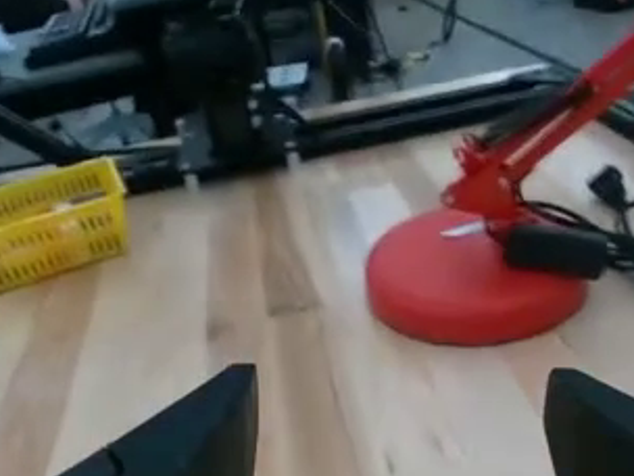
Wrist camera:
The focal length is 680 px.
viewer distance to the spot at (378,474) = 32.5 centimetres
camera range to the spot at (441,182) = 62.0 centimetres
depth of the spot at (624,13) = 414.5 centimetres
